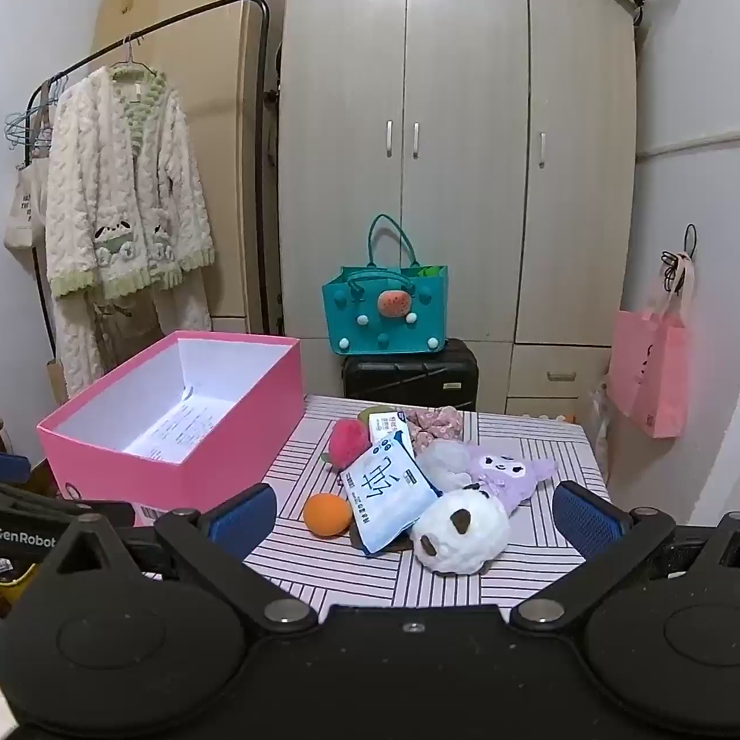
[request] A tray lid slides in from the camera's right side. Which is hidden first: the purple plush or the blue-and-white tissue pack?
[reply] The purple plush.
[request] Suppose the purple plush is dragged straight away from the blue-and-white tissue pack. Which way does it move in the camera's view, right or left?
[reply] Right.
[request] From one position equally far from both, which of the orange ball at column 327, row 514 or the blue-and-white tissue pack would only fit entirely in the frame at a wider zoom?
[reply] The blue-and-white tissue pack.
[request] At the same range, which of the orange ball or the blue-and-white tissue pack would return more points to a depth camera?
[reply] The blue-and-white tissue pack.
